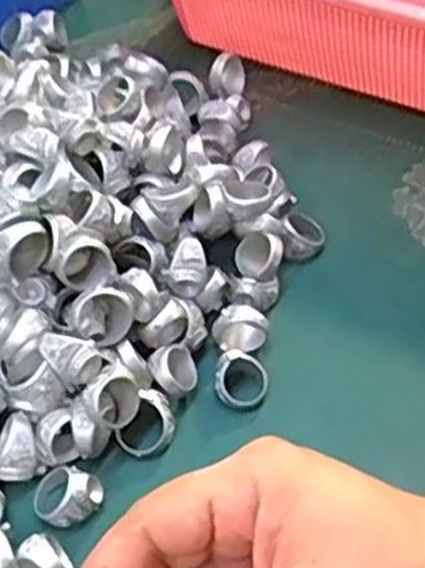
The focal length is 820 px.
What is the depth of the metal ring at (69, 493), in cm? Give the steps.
Edges: (34, 497), (104, 497)
Actual span ≈ 3.0 cm
Span in the image = 104 − 34 = 70 px
Depth = focal length × actual span ÷ span in the image = 820 × 3.0 ÷ 70 = 35.1 cm
